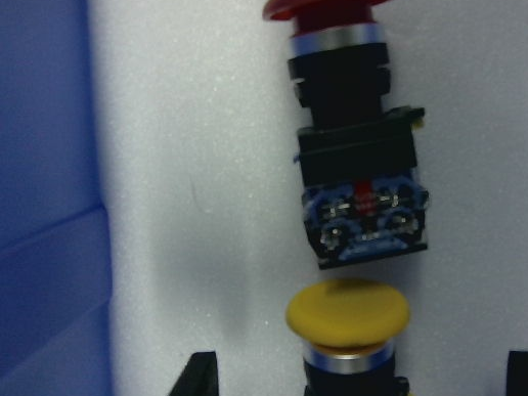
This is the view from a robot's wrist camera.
Operator: If this photo were printed on thin paper and viewed through the back against a light, would the yellow button located at column 351, row 312 appear to the left or right of the white foam?
Robot: Right
Operator: If a sideways scanning beam hits the white foam after the yellow button located at column 351, row 312, is it travelling toward the right or left?
Robot: Right
Operator: Tearing strips off a print of this image starting at its top, which of the white foam or the yellow button located at column 351, row 312 is torn away first?
Robot: The white foam
